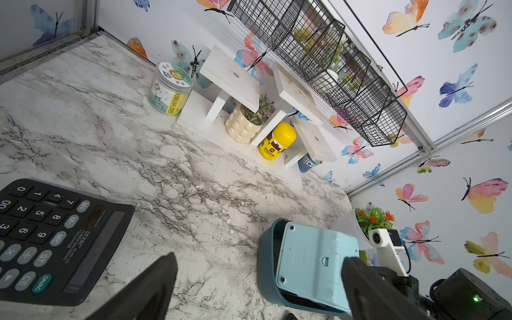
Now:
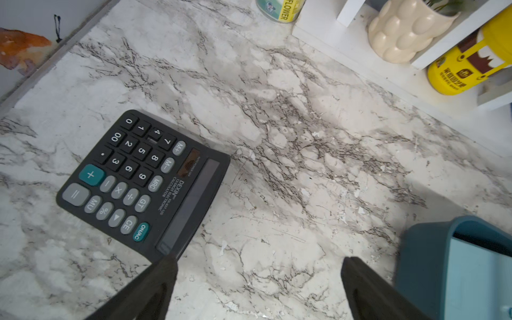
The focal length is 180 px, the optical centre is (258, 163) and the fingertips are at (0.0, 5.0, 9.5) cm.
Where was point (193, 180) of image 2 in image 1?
[100, 230]
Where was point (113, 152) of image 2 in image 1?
[0, 219]
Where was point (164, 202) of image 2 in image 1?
[70, 252]
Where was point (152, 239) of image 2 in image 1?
[57, 285]
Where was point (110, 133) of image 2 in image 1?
out of view
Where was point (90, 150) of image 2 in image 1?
out of view
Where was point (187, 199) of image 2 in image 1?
[95, 245]
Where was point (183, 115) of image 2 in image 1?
[81, 180]
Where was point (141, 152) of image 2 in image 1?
[39, 214]
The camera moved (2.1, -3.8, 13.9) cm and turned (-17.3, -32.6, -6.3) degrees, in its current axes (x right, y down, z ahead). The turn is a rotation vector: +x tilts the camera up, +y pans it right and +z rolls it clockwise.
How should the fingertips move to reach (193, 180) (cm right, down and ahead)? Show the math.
Match in image 1: (100, 230)
Lens distortion: small
With the camera's turn undone = (100, 230) rotated by (17.3, 32.6, 6.3) degrees = (232, 155)
Shift in x = 232 − 193 = 39 px
Pixels from centre = 232 − 258 = -26 px
Depth = (focal length × move right − pixels from centre × move ahead) / shift = (180 × 2.1 − (-26) × 13.9) / 39 = (378 − (-361.4)) / 39 = 739.4 / 39 = 19.0 cm
Right of the camera = (x − centre x) × depth / focal length = (193 − 258) × 19.0 / 180 = -6.9 cm
Down from the camera = (y − centre y) × depth / focal length = (180 − 163) × 19.0 / 180 = 1.8 cm
Offset = (right, down, depth) − fingertips = (-6.9, 1.8, 19.0) − (0.0, 5.0, 9.5) = (-6.9, -3.2, 9.5) cm
Between the fingers? no
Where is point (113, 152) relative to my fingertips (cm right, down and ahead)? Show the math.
Match in image 1: (0, 219)
Lens distortion: small
With the camera's turn undone = (0, 219) rotated by (17.3, 32.6, 6.3) degrees = (185, 139)
Shift in x = 185 − 113 = 72 px
Pixels from centre = 185 − 258 = -73 px
Depth = (focal length × move right − pixels from centre × move ahead) / shift = (180 × 2.1 − (-73) × 13.9) / 72 = (378 − (-1014.7)) / 72 = 1392.7 / 72 = 19.3 cm
Right of the camera = (x − centre x) × depth / focal length = (113 − 258) × 19.3 / 180 = -15.5 cm
Down from the camera = (y − centre y) × depth / focal length = (152 − 163) × 19.3 / 180 = -1.2 cm
Offset = (right, down, depth) − fingertips = (-15.5, -1.2, 19.3) − (0.0, 5.0, 9.5) = (-15.5, -6.2, 9.8) cm
Between the fingers? no
